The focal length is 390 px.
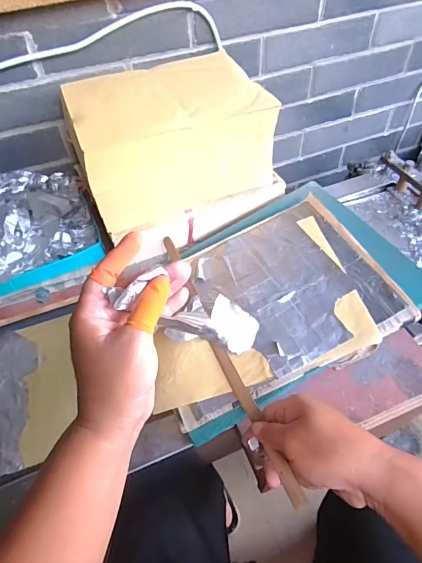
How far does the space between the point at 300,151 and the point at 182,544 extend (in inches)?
29.25

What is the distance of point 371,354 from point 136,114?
398mm

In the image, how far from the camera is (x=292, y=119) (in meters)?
0.774

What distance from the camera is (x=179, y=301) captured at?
33.2 cm

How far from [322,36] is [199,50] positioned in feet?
0.768

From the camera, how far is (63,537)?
0.254 metres

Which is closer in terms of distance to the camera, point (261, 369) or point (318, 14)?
point (261, 369)

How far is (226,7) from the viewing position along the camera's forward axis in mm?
580

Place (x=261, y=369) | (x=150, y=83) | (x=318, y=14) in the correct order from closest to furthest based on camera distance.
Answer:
(x=261, y=369)
(x=150, y=83)
(x=318, y=14)

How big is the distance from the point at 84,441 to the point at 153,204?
32.2 centimetres

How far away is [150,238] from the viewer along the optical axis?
53.4 cm

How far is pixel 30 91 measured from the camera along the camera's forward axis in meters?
0.565

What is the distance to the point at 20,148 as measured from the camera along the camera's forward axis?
619mm

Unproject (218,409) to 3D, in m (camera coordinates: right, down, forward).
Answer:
(0.008, 0.130, 0.393)

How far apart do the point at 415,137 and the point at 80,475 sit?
102.8 centimetres

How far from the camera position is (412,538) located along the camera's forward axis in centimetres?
27.6

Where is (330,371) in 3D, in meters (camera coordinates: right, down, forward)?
(0.135, 0.102, 0.442)

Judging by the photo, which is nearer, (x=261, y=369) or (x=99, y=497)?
(x=99, y=497)

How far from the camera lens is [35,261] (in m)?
0.534

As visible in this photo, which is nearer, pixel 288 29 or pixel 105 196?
pixel 105 196

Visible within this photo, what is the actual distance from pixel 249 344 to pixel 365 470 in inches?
4.99

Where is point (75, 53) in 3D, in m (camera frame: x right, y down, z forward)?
(-0.192, -0.322, 0.550)

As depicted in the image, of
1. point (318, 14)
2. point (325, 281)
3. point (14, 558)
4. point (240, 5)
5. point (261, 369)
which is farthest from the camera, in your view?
point (318, 14)
